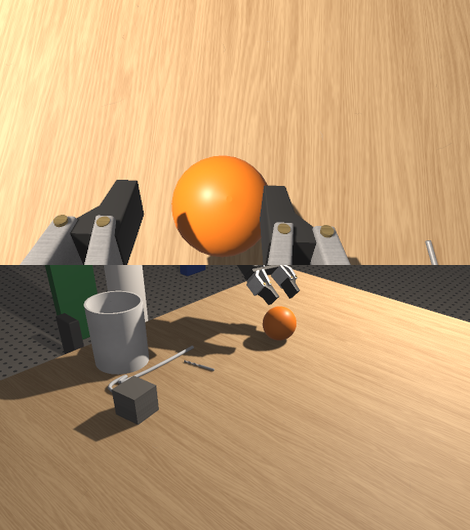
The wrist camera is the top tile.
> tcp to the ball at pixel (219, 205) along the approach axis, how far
0.8 centimeters
